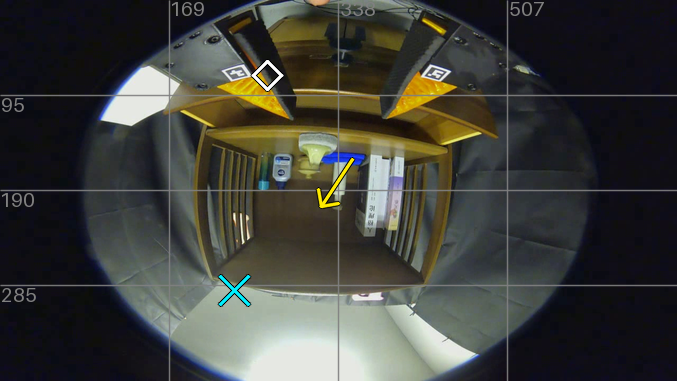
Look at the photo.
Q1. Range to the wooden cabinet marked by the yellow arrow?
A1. ~657 mm

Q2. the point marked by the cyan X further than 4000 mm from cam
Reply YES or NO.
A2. NO

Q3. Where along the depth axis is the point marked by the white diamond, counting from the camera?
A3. ~74 mm

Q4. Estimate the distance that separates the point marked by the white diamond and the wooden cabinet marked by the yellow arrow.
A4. ~608 mm

